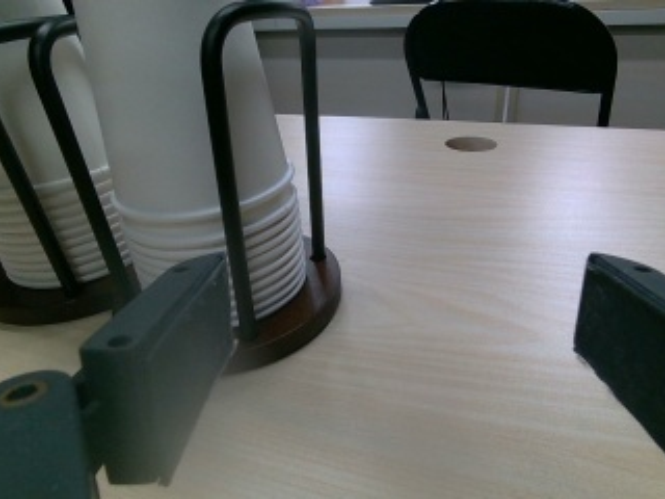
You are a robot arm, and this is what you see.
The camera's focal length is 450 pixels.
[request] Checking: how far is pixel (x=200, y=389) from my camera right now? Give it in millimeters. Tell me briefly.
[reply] Estimated at 88 mm.
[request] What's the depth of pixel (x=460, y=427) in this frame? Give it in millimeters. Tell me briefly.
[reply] 155 mm or so.
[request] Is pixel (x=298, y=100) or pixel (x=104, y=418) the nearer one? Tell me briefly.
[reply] That would be pixel (x=104, y=418).
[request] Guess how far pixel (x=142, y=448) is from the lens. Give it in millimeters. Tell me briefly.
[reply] 70 mm, roughly.
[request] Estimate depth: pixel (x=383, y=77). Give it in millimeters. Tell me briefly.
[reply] 1533 mm or so.
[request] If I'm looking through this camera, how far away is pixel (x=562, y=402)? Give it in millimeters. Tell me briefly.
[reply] Looks like 160 mm.
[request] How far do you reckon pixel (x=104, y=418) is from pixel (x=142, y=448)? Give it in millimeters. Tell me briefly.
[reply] 7 mm
